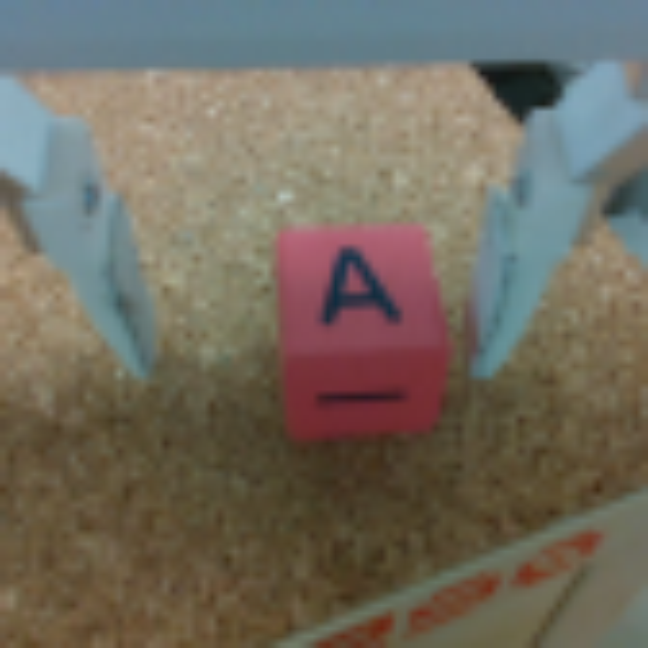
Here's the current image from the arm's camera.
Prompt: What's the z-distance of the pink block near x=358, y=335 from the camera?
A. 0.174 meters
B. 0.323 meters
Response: A

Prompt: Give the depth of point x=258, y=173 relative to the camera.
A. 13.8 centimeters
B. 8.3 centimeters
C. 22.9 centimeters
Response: C

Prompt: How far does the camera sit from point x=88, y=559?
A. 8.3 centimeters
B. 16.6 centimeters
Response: B

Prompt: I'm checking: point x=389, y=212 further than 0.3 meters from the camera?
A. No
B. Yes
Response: A

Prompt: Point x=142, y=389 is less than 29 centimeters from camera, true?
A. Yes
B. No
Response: A

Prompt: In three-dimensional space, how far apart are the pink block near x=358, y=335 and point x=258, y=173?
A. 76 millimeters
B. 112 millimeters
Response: A

